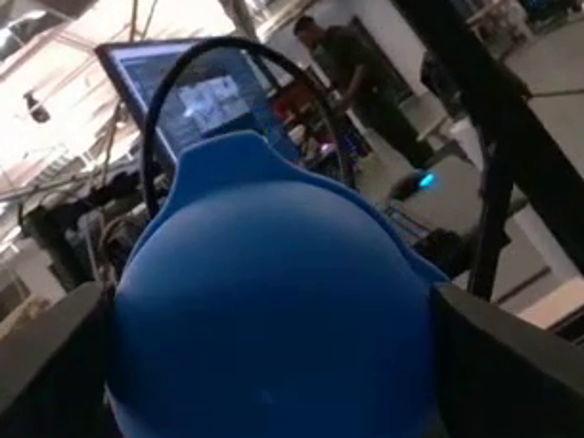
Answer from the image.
how far away is the surface at (209, 257) from the camera in this shot
[1] 45 mm
[2] 96 mm
[3] 21 mm
[2] 96 mm
i need the depth for the surface at (272, 129)
[1] 948 mm
[2] 1528 mm
[2] 1528 mm
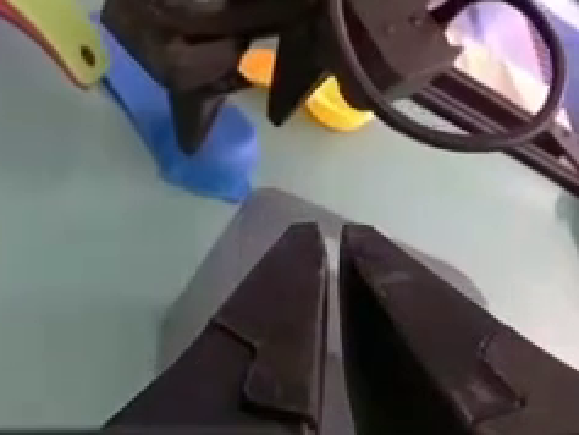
how far away is the surface at (184, 84) from the camera in this shot
[1] 502 mm
[2] 343 mm
[2] 343 mm
i need the depth for the surface at (411, 145)
[1] 612 mm
[2] 326 mm
[3] 173 mm
[1] 612 mm
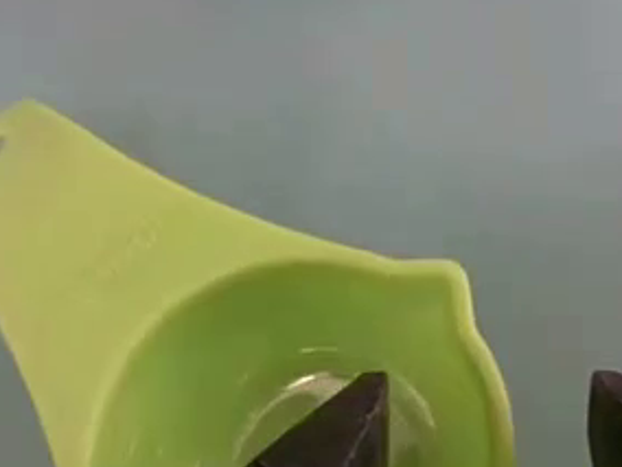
how far away is the surface at (14, 428) from the camera in this shot
[1] 35 mm
[2] 75 mm
[3] 162 mm
[3] 162 mm
i need the depth for the surface at (331, 384)
[1] 17 mm
[2] 71 mm
[3] 35 mm
[4] 143 mm
[4] 143 mm
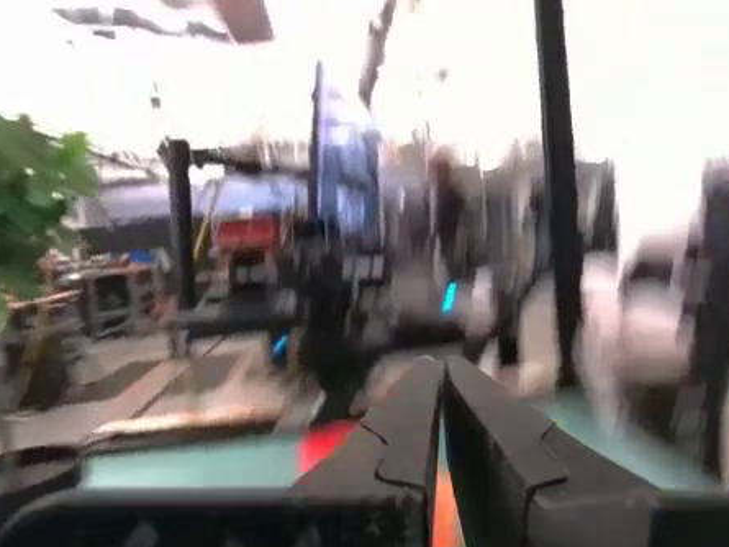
how far away is the surface at (223, 18) from the camera in this shot
[1] 10261 mm
[2] 4409 mm
[3] 2890 mm
[4] 6726 mm
[2] 4409 mm
i need the depth for the surface at (649, 48)
[1] 3729 mm
[2] 2393 mm
[2] 2393 mm
